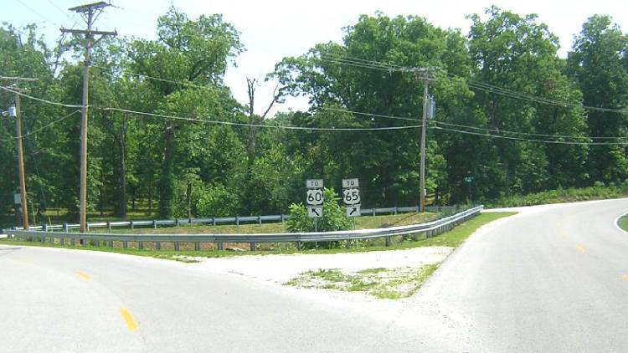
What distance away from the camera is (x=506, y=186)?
211 feet

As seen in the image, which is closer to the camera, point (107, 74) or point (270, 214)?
point (270, 214)

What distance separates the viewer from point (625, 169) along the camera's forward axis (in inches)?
2854

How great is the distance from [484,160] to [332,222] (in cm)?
4178

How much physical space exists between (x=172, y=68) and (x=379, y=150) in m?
20.4

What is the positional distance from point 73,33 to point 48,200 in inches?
1221

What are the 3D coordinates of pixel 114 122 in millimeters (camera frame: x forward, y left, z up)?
(58062, 21011, 5682)

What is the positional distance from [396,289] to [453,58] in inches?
2237

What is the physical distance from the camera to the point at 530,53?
6500cm

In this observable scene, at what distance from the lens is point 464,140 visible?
212 feet

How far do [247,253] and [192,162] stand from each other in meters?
40.5

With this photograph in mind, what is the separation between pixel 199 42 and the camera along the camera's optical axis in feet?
159

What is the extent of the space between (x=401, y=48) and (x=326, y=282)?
43142mm

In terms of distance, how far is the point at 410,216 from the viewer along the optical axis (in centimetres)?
4150

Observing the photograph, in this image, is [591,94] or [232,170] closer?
[232,170]

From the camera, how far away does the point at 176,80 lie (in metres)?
47.7

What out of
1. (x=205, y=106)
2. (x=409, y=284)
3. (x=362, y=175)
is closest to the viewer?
(x=409, y=284)

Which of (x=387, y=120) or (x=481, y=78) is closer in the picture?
(x=387, y=120)

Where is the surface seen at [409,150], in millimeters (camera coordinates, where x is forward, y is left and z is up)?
(54375, -9364, 2599)

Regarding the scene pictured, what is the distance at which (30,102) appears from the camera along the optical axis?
2186 inches

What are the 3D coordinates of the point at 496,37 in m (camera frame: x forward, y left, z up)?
(64.88, -21.41, 16.39)

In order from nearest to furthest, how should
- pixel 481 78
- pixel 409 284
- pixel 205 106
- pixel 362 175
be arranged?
pixel 409 284 < pixel 205 106 < pixel 362 175 < pixel 481 78

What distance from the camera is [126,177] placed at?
62.7 m
